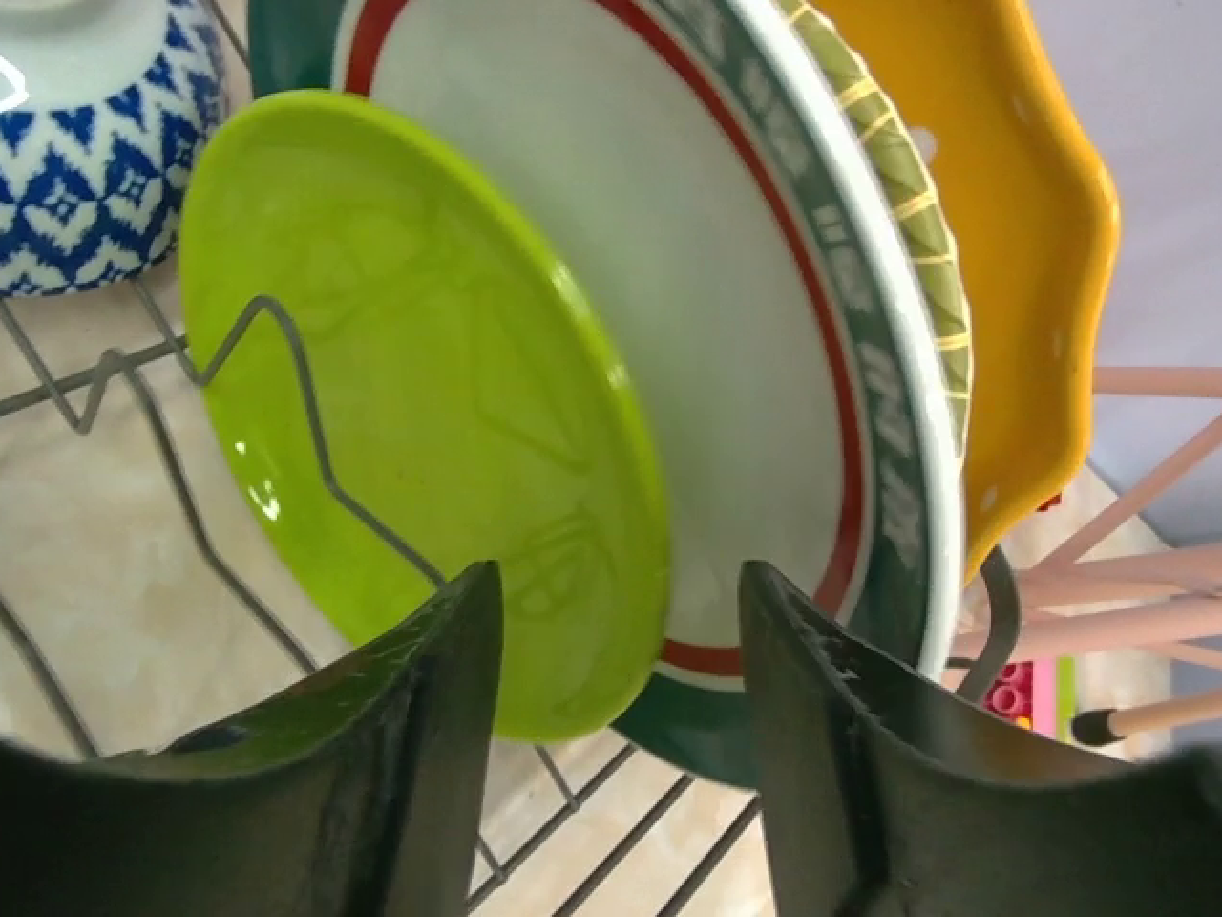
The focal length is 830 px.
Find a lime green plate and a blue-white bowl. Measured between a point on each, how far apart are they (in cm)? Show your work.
Lime green plate: pixel (428, 423), depth ≈ 17.5 cm
Blue-white bowl: pixel (8, 161), depth ≈ 16.6 cm
Gap across the image ≈ 9.9 cm
Depth gap = 17.5 − 16.6 = 0.9 cm
Distance = √(gap across the image² + depth gap²) = √(9.9² + 0.9²) = 9.9 cm
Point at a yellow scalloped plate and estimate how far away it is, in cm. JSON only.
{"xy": [1007, 251], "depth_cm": 16.5}
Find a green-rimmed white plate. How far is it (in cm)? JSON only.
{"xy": [694, 325], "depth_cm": 13.9}
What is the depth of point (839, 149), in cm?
9.2
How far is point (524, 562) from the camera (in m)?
0.177
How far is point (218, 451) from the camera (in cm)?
23.5
